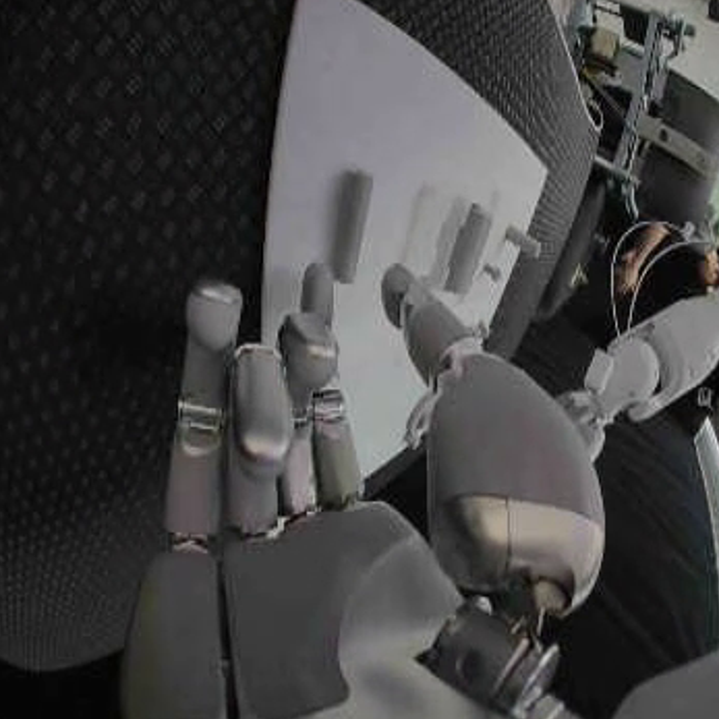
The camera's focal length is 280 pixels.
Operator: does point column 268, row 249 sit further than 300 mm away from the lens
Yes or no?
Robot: no
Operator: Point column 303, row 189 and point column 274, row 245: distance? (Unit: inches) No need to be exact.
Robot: 1
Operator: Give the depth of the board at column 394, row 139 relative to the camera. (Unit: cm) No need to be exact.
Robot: 14
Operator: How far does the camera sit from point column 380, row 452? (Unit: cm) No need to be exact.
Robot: 37
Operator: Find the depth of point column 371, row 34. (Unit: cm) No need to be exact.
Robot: 10
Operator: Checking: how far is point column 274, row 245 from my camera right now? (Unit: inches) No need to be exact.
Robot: 5
